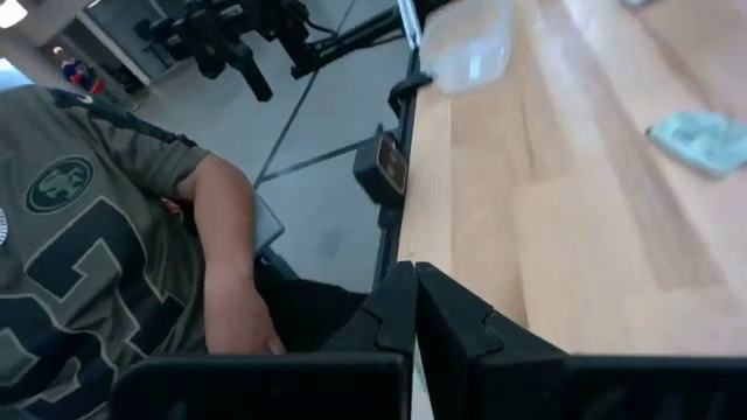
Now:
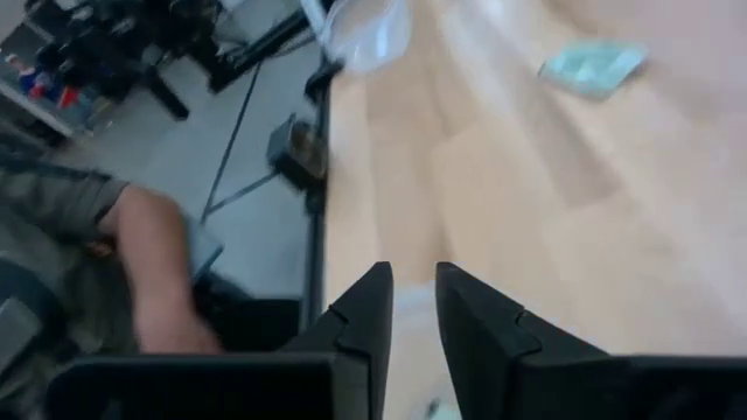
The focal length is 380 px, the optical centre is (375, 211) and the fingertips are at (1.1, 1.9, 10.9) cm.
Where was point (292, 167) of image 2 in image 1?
[375, 181]
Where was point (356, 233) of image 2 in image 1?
[430, 256]
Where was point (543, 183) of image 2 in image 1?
[633, 253]
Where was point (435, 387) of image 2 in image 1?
out of view
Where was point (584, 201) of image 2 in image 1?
[676, 283]
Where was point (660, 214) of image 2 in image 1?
out of view
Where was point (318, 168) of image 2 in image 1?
[400, 185]
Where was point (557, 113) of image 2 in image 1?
[660, 182]
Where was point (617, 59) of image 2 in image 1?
[736, 144]
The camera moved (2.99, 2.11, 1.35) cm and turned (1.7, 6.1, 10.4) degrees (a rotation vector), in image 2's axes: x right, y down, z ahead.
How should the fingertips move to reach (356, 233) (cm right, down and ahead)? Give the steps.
In image 1: (430, 256)
Lens distortion: small
Without the rotation = (430, 256) rotated by (-1.7, -6.1, -10.4) degrees = (398, 260)
Shift in x = 398 - 356 = 42 px
Pixels from centre = 398 - 375 = 23 px
Depth = (focal length × move right - pixels from centre × move ahead) / shift = (380 × 2.99 - 23 × 1.35) / 42 = (1136.2 - 31.05) / 42 = 1105.15 / 42 = 26.3 cm
Right of the camera = (x - centre x) × depth / focal length = (356 - 375) × 26.3 / 380 = -1.3 cm
Down from the camera = (y - centre y) × depth / focal length = (233 - 211) × 26.3 / 380 = 1.5 cm
From the fingertips = (right, down, depth) - fingertips = (-1.3, 1.5, 26.3) - (1.1, 1.9, 10.9) = (-2.4, -0.4, 15.4) cm
Would closing now pinch that exact spot? no
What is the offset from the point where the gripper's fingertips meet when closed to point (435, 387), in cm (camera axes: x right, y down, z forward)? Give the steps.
In image 1: out of view, so can't triangulate
Estimated depth ≈ 17.5 cm
Right of the camera = (x - centre x) × depth / focal length = (435 - 375) × 17.5 / 380 = 2.8 cm
Down from the camera = (y - centre y) × depth / focal length = (387 - 211) × 17.5 / 380 = 8.1 cm
From the fingertips = (right, down, depth) - fingertips = (2.8, 8.1, 17.5) - (1.1, 1.9, 10.9) = (1.7, 6.2, 6.6) cm
Would closing now pinch that exact spot? no
